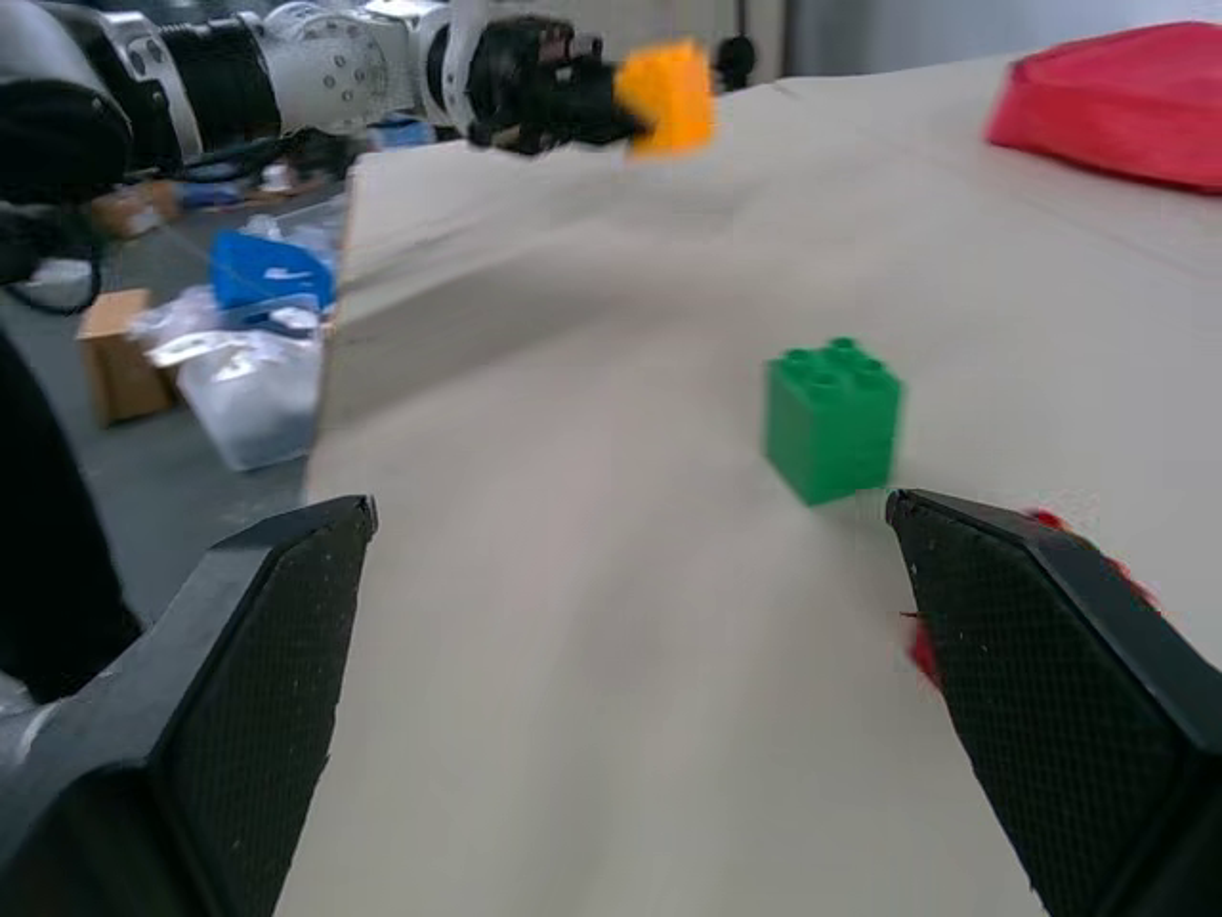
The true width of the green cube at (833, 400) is 40 millimetres.
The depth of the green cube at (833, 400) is 224 millimetres.
